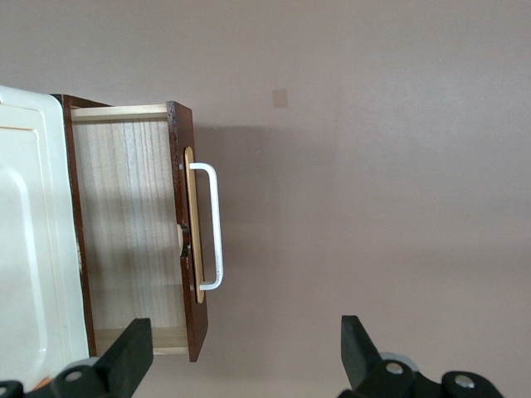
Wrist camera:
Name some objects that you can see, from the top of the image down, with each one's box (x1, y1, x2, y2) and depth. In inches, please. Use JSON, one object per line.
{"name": "white plastic tray", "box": [0, 86, 88, 390], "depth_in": 12.7}
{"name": "brown wooden drawer", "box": [56, 95, 208, 362], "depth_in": 16.3}

